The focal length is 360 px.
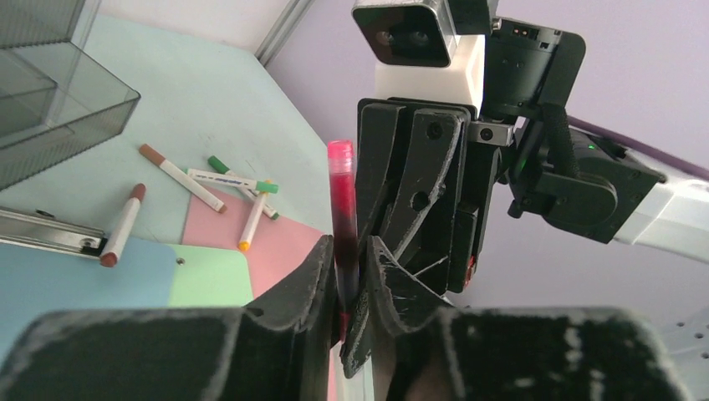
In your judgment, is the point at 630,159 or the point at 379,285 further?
the point at 630,159

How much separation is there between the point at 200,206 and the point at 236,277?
106mm

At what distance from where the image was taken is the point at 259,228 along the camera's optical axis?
473 millimetres

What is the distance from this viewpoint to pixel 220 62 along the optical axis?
683mm

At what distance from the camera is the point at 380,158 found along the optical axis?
0.177m

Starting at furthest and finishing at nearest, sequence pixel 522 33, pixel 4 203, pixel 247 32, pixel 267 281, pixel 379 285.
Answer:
pixel 247 32, pixel 267 281, pixel 4 203, pixel 522 33, pixel 379 285

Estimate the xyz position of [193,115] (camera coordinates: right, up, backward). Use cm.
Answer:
(-24.2, 12.8, -53.3)

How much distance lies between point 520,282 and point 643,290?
18.7 centimetres

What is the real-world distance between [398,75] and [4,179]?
27.5cm

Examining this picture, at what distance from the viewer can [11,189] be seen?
1.003ft

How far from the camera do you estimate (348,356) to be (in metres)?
0.149

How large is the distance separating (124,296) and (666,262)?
0.741 meters

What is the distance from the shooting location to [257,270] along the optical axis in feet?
1.392

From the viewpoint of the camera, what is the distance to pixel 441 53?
165 millimetres

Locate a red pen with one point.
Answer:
[342,200]

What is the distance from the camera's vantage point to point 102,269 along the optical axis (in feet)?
0.999

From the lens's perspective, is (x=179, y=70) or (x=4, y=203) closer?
(x=4, y=203)

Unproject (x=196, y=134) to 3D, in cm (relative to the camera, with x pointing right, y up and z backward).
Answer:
(-22.9, 9.7, -51.4)
